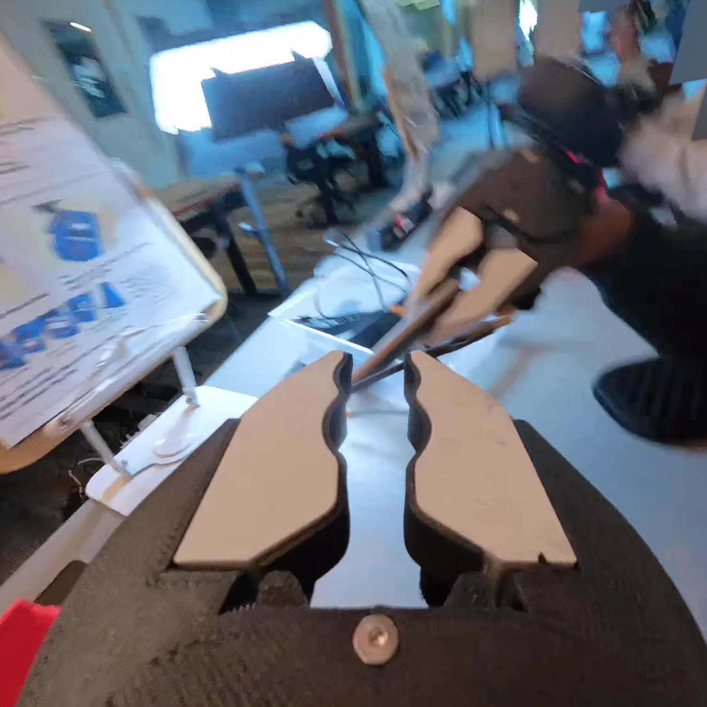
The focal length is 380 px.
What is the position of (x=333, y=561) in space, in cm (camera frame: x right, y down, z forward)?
(-0.4, 4.2, 7.3)

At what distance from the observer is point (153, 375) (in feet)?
7.138

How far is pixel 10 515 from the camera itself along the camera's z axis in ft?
5.181

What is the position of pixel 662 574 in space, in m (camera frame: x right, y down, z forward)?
(0.051, 0.036, 0.055)

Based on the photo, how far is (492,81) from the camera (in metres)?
2.383

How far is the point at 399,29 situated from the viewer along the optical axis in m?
1.125

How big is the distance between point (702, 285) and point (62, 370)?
608 mm

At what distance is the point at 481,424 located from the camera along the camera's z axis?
9.0cm

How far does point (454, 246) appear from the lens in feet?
0.927

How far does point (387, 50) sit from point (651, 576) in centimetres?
127.1

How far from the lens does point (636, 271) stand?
0.311 meters

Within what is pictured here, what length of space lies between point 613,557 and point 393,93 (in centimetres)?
119.4

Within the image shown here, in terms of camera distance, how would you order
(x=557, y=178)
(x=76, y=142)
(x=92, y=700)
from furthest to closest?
(x=76, y=142) → (x=557, y=178) → (x=92, y=700)

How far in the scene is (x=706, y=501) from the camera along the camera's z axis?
0.319 meters

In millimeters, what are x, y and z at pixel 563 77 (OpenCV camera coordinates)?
(100, -128, 182)

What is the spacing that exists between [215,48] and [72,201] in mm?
238

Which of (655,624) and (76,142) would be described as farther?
(76,142)

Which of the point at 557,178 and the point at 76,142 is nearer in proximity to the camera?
the point at 557,178

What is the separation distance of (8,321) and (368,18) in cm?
104.3

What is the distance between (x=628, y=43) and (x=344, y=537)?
1.796m

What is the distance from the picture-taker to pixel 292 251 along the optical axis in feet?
11.048

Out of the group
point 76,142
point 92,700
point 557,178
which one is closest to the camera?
point 92,700
